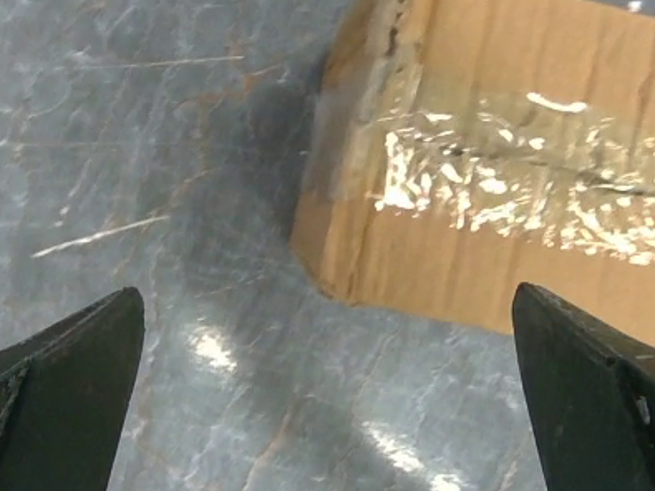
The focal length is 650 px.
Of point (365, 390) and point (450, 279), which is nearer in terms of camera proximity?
point (450, 279)

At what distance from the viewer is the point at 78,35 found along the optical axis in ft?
1.05

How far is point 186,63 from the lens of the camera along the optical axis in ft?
1.07

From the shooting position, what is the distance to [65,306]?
1.066 feet

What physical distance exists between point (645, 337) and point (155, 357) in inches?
8.90

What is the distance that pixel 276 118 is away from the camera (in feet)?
1.08

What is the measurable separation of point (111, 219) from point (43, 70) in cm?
8.1

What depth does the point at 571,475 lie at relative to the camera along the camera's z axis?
0.11 m

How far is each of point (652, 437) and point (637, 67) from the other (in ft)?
0.52

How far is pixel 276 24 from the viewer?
32.9cm

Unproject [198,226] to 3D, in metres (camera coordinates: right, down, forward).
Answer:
(-0.065, -0.010, 0.329)

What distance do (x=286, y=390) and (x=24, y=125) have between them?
7.35 inches

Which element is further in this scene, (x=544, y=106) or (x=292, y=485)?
(x=292, y=485)

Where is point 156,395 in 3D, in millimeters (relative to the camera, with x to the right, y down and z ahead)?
(-86, 75, 331)

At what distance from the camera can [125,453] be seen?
331 mm

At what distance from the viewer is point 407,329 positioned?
343 millimetres

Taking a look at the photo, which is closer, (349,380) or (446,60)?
(446,60)
